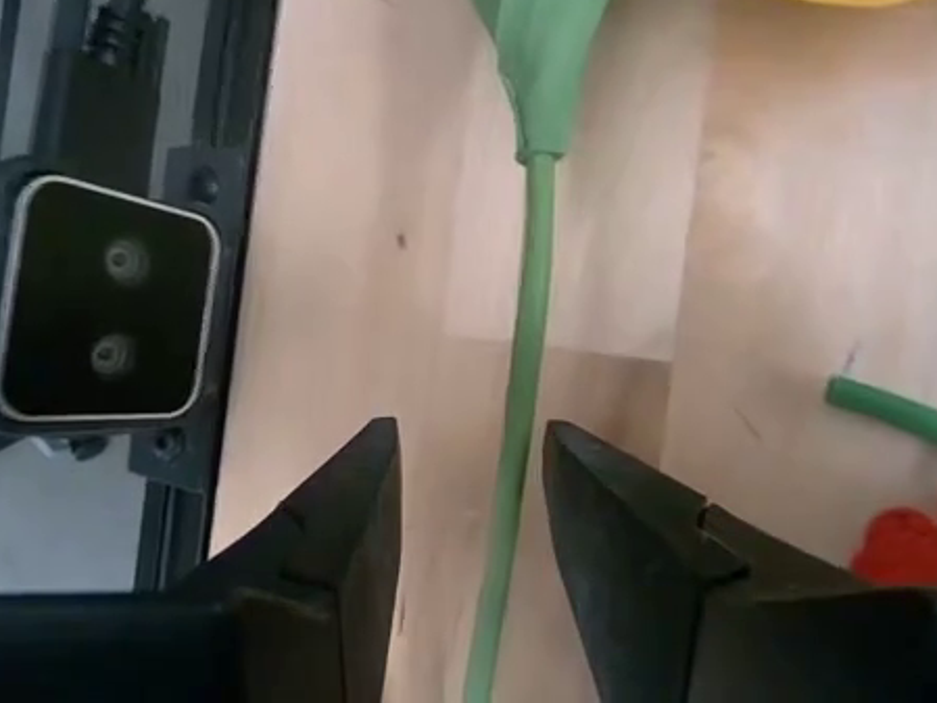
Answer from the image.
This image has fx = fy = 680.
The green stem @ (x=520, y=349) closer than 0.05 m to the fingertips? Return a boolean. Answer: true
